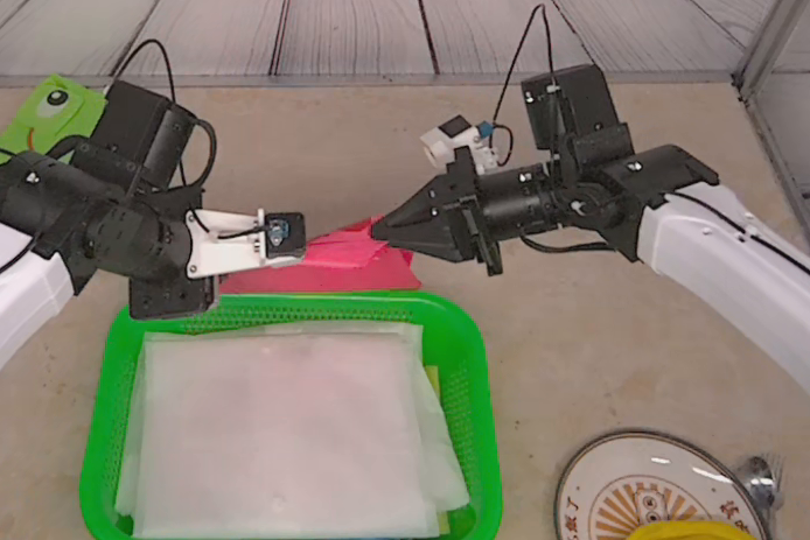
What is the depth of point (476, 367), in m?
0.862
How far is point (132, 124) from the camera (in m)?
0.591
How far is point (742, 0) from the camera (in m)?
1.182
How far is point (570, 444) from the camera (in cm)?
88.9
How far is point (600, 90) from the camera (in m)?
0.680
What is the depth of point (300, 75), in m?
1.267
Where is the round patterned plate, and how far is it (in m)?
(618, 485), 0.865 m
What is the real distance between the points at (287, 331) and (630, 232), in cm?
39.6
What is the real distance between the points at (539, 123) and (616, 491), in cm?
41.1
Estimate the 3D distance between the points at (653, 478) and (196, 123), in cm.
59.5
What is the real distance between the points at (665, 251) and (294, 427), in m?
0.403
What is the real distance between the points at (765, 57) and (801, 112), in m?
0.088
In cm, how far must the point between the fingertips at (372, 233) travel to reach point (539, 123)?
17.3
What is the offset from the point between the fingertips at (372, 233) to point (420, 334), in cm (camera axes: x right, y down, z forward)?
6.1, 11.4, 12.2
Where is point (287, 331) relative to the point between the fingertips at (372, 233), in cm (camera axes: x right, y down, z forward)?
-7.4, 11.3, 12.9
